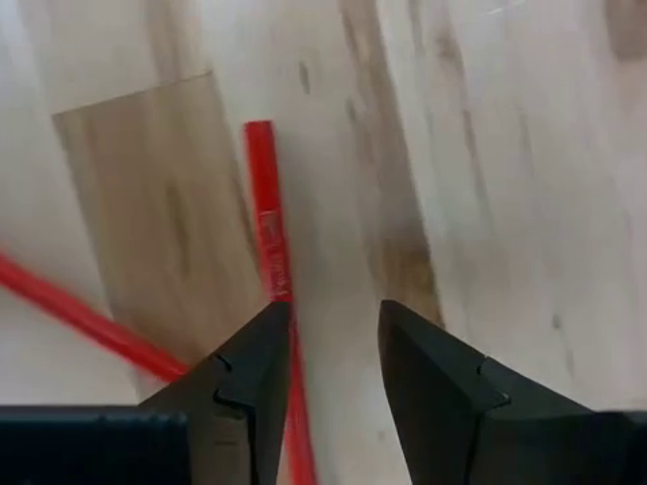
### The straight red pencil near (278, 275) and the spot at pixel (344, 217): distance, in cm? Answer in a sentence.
It comes to 2.3 centimeters.

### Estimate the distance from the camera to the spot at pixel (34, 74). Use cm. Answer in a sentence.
It's 10.8 centimeters away.

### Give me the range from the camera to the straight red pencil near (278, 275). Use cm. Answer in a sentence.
I'd estimate 11.6 centimeters.

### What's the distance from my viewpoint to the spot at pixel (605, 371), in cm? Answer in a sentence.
The camera is 12.5 centimeters from the spot at pixel (605, 371).

